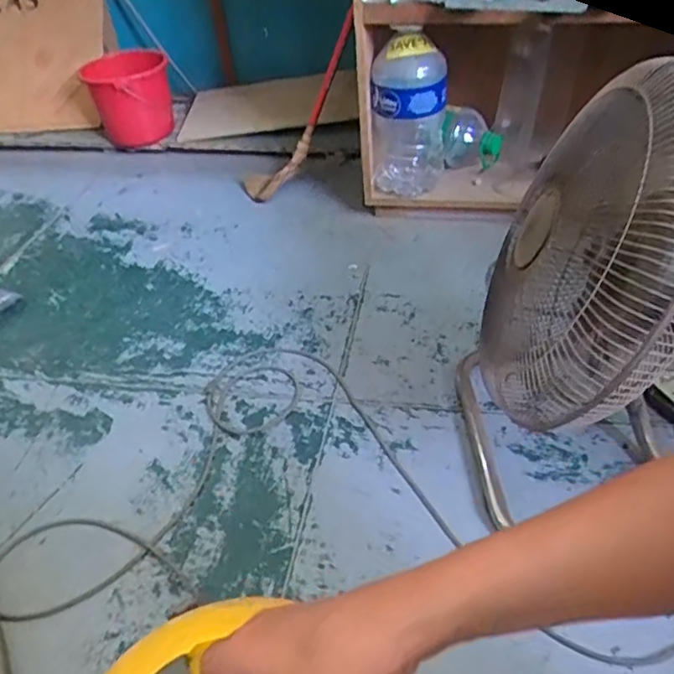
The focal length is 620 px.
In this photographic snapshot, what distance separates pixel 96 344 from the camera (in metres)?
1.302

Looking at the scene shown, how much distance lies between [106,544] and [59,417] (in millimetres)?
312

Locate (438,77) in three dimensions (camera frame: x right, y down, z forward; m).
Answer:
(0.236, -0.600, 1.440)

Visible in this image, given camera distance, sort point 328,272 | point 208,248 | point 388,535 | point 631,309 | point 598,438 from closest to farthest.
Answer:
point 631,309 → point 388,535 → point 598,438 → point 328,272 → point 208,248

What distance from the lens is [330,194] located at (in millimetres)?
1788

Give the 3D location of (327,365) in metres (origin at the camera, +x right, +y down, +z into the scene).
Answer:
(-0.018, 0.054, 1.191)

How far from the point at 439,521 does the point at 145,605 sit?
16.88 inches

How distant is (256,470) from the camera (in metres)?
1.008

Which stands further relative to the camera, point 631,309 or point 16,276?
point 16,276

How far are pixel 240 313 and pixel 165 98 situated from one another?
3.163 ft

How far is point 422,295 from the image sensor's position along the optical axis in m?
1.327

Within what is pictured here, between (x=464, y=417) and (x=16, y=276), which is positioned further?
(x=16, y=276)

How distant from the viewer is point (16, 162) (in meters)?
2.014

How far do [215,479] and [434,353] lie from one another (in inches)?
18.81

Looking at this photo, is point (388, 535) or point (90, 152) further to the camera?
point (90, 152)

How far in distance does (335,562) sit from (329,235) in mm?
867

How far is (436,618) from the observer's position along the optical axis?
0.288m

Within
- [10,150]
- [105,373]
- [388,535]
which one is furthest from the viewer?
[10,150]

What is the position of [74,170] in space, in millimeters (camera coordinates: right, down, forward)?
(-845, -535, 2002)

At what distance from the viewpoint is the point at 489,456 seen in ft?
3.234

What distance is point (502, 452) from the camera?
1.002 m

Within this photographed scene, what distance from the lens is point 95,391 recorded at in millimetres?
1184

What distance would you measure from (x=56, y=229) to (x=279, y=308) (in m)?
0.763
